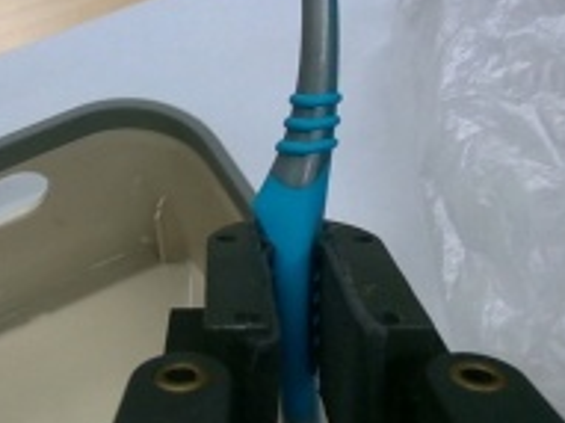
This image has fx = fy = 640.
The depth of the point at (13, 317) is 26.3 cm.
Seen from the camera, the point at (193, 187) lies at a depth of 23.4 cm.
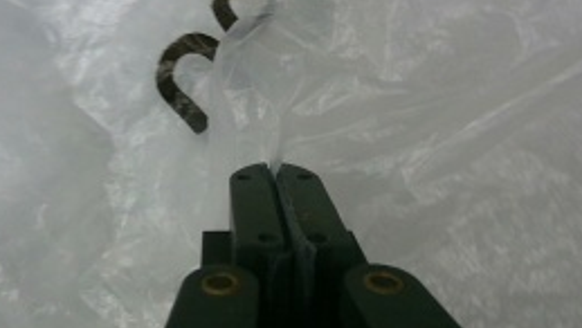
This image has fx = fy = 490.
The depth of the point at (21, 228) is 14.6 cm.
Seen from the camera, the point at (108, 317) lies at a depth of 12.2 cm.
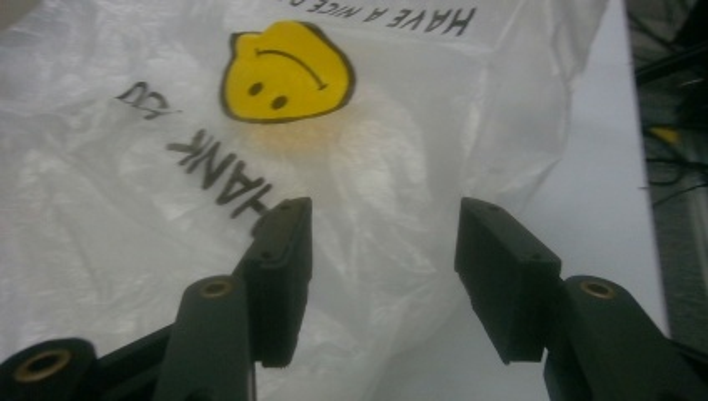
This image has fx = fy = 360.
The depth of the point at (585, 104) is 25.6 cm.
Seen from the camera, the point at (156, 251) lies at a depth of 19.7 cm.
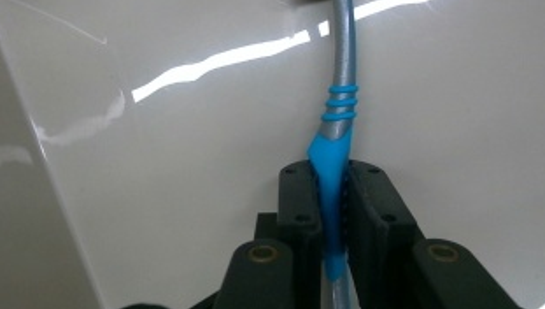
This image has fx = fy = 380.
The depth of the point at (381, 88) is 11.1 cm.
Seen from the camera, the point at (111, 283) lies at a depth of 12.2 cm.
